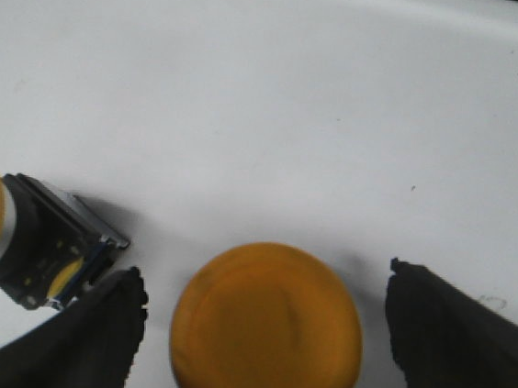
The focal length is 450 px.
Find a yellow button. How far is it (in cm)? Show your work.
Position in the image: (266, 335)
Opposite edges: (170, 338), (361, 338)
Size in pixels = 361 - 170 = 191 px
Real size ~ 3.8 cm
Depth = focal length * real size / size in pixels = 450 * 3.8 / 191 = 9.0 cm
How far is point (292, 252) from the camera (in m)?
0.094
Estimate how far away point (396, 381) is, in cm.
15.3
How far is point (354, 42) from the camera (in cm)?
18.3
